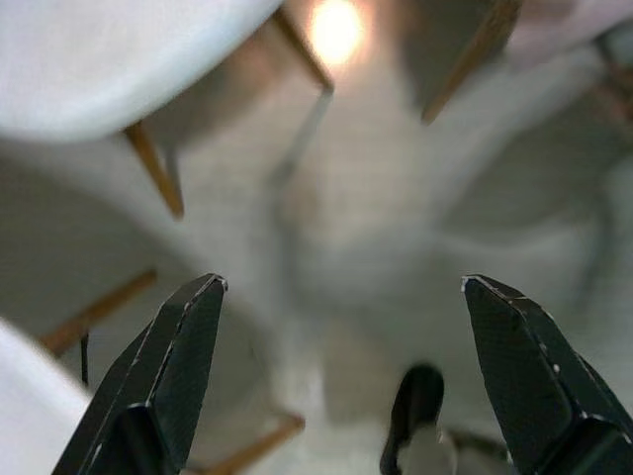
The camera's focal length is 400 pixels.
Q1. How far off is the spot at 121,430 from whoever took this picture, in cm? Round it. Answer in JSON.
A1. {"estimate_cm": 7}

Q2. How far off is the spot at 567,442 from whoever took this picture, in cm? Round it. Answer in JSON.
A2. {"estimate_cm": 7}

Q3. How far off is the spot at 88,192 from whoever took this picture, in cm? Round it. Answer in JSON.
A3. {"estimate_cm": 85}

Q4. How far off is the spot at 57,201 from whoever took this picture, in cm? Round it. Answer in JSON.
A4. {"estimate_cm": 86}

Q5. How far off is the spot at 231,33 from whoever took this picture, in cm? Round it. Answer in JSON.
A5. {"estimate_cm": 32}

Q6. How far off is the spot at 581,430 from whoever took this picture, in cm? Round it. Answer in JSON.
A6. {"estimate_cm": 7}

